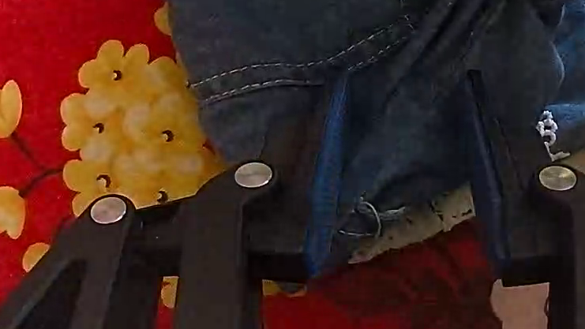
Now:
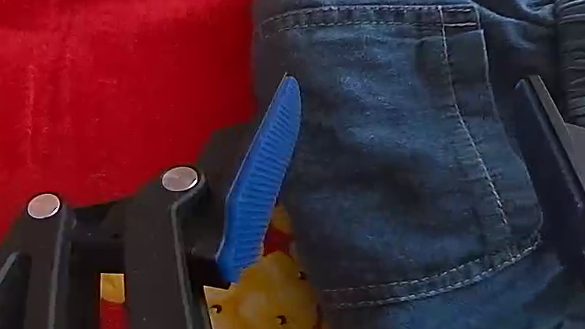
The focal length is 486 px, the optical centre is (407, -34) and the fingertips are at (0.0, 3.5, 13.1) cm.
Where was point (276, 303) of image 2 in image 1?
[159, 113]
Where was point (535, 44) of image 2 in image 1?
out of view
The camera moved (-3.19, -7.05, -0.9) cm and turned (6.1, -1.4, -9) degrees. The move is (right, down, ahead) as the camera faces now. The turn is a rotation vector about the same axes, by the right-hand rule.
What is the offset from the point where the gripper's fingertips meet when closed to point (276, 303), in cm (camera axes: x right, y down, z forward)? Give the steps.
Match in image 1: (159, 113)
Lens distortion: too large to triangulate
Depth by eye: about 13.1 cm
Right of the camera: about -4.4 cm
Down from the camera: about 11.4 cm
From the fingertips = (right, down, depth) - fingertips = (-4.4, 11.4, 13.1) - (0.0, 3.5, 13.1) = (-4.4, 7.9, 0.0) cm
Is that point where the fingertips would close? no
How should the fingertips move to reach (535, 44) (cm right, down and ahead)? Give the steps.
Match in image 1: out of view, so can't triangulate
Depth by eye: about 17.1 cm
Right of the camera: about 4.7 cm
Down from the camera: about 2.8 cm
From the fingertips = (right, down, depth) - fingertips = (4.7, 2.8, 17.1) - (0.0, 3.5, 13.1) = (4.7, -0.7, 4.0) cm
Is that point where the fingertips would close? no
